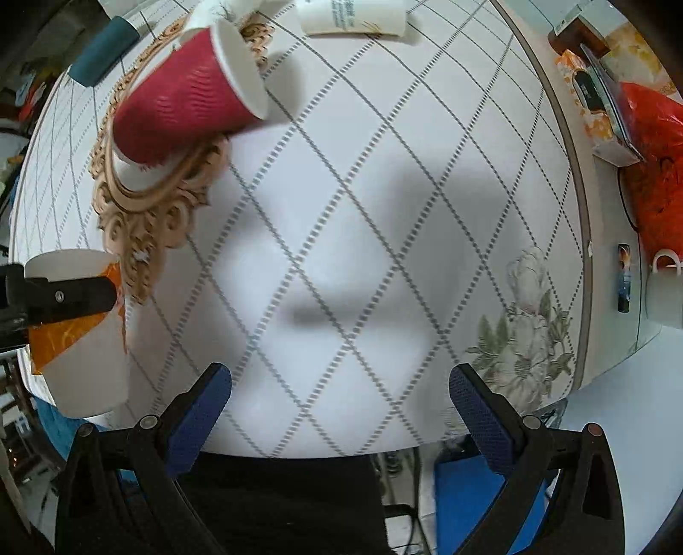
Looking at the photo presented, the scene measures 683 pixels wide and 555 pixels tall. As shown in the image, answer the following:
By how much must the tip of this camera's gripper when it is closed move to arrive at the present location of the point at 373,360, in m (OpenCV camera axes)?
(0.028, 0.024, 0.092)

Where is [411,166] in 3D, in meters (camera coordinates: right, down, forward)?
(0.066, -0.113, 0.216)

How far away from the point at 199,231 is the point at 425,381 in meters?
0.254

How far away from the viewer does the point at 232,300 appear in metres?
0.222

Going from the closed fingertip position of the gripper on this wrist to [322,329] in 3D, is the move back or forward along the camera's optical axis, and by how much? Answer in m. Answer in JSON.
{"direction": "forward", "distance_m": 0.092}

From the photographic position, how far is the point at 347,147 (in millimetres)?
216

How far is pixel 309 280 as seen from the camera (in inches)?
8.67

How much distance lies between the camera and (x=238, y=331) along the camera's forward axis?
0.223m

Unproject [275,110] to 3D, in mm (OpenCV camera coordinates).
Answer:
(-65, -182, 216)

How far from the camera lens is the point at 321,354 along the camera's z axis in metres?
0.222

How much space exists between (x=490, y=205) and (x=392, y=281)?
0.126 meters

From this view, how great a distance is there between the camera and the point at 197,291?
22.2 cm

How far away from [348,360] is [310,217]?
127 mm

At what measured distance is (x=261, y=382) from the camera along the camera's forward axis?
8.80 inches

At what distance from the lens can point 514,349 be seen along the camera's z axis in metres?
0.220

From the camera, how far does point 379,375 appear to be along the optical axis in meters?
0.221

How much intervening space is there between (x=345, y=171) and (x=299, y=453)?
27.3cm

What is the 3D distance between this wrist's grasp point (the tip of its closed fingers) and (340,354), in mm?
94

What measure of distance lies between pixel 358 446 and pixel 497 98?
0.421m

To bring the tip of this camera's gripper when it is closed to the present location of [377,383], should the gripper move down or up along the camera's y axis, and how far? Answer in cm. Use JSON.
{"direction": "down", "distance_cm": 4.7}

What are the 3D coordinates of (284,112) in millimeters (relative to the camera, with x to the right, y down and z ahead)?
(-55, -177, 216)

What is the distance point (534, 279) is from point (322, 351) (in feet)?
0.738
